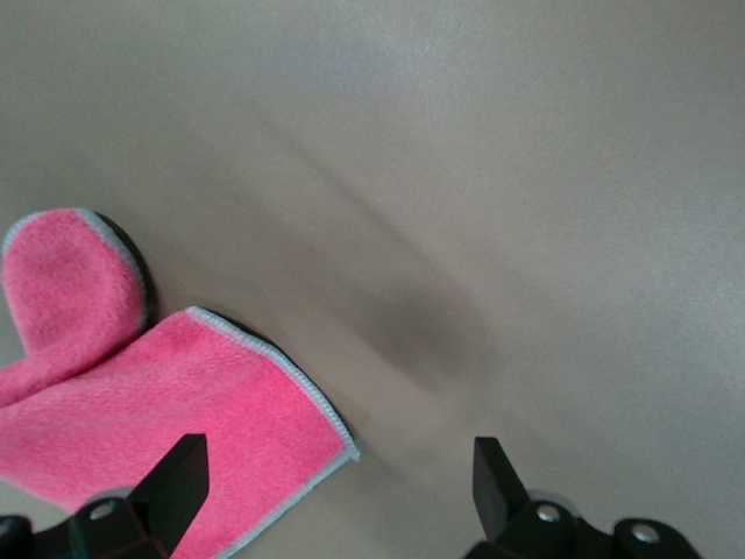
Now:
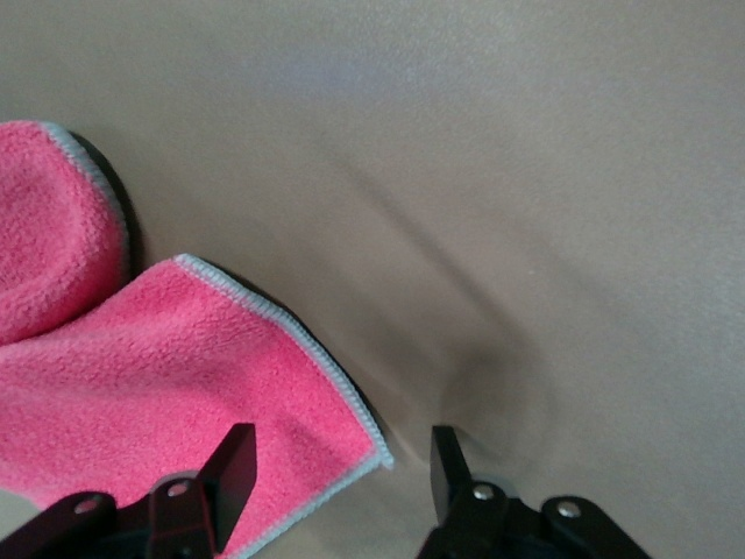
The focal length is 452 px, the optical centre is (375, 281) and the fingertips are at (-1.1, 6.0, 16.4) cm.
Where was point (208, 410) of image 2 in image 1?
[214, 426]
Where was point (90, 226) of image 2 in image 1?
[119, 289]
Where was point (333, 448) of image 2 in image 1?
[314, 449]
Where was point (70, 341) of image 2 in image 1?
[110, 379]
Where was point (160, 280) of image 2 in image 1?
[176, 327]
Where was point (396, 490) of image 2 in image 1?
[363, 478]
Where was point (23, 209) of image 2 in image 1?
[62, 275]
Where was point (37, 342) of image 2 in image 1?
[83, 381]
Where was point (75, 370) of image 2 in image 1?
[116, 401]
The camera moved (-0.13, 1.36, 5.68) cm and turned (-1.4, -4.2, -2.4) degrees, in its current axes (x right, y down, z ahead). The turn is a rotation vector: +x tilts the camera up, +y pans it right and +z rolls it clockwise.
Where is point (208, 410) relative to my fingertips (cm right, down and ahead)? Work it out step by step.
In image 1: (214, 426)
Lens distortion: small
With the camera's turn undone = (214, 426) rotated by (1.4, 4.2, 2.4) degrees = (246, 405)
Shift in x = 246 − 208 = 38 px
Pixels from centre = 246 − 375 = -129 px
Depth = (focal length × move right − pixels from centre × move ahead) / shift = (452 × (-0.13) − (-129) × 5.68) / 38 = (-58.76 − (-732.72)) / 38 = 673.96 / 38 = 17.7 cm
Right of the camera = (x − centre x) × depth / focal length = (208 − 375) × 17.7 / 452 = -6.5 cm
Down from the camera = (y − centre y) × depth / focal length = (410 − 281) × 17.7 / 452 = 5.1 cm
Offset = (right, down, depth) − fingertips = (-6.5, 5.1, 17.7) − (-1.1, 6.0, 16.4) = (-5.4, -0.9, 1.3) cm
Is that point where the fingertips would close? no
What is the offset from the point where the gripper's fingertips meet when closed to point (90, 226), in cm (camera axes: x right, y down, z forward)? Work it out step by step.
In image 1: (119, 289)
Lens distortion: small
With the camera's turn undone = (119, 289) rotated by (1.4, 4.2, 2.4) degrees = (161, 268)
Shift in x = 161 − 90 = 71 px
Pixels from centre = 161 − 375 = -214 px
Depth = (focal length × move right − pixels from centre × move ahead) / shift = (452 × (-0.13) − (-214) × 5.68) / 71 = (-58.76 − (-1215.52)) / 71 = 1156.76 / 71 = 16.3 cm
Right of the camera = (x − centre x) × depth / focal length = (90 − 375) × 16.3 / 452 = -10.3 cm
Down from the camera = (y − centre y) × depth / focal length = (226 − 281) × 16.3 / 452 = -2.0 cm
Offset = (right, down, depth) − fingertips = (-10.3, -2.0, 16.3) − (-1.1, 6.0, 16.4) = (-9.2, -8.0, -0.1) cm
Is that point where the fingertips would close? no
